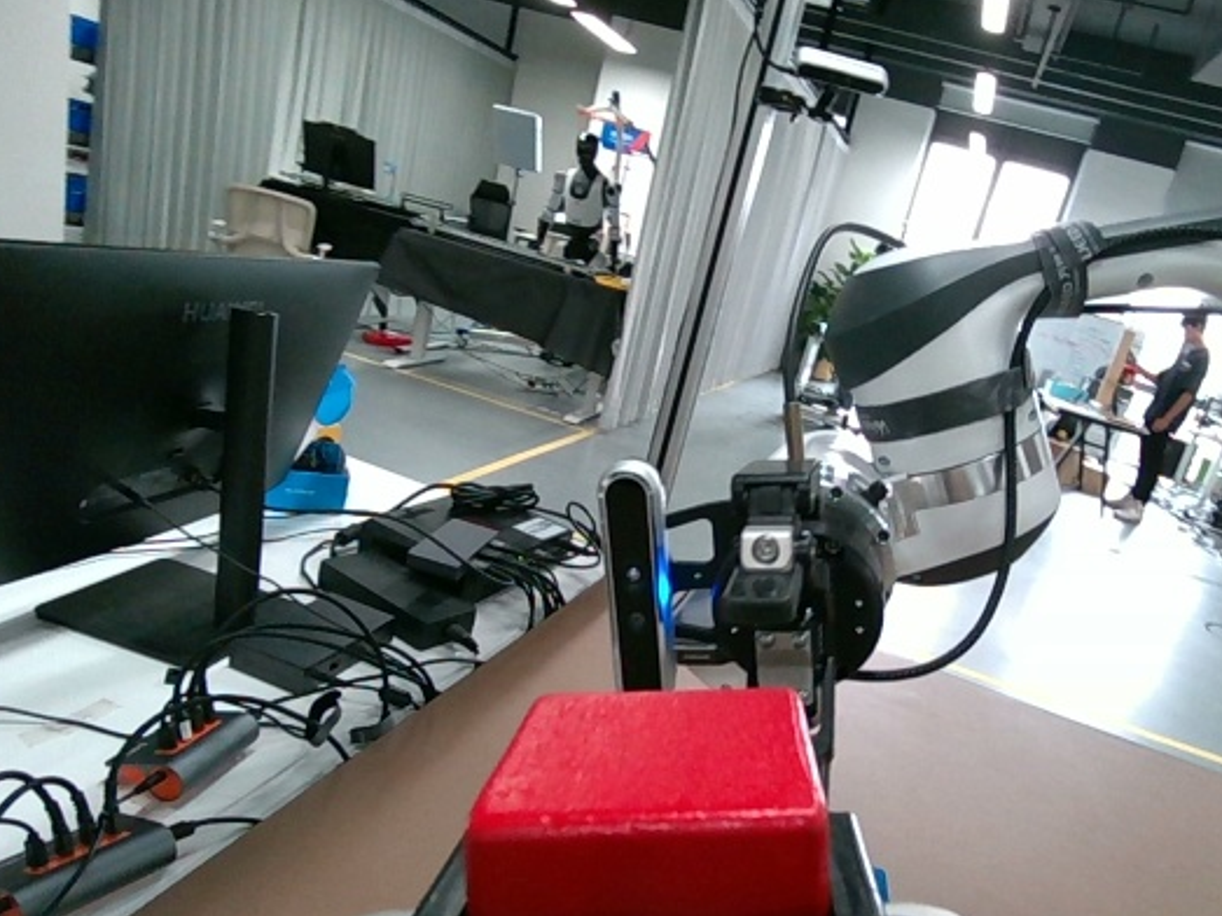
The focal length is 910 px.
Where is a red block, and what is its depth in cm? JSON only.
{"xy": [650, 826], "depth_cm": 12.4}
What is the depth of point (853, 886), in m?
0.133
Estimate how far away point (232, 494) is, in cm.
93.4
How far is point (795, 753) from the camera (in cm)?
14.2
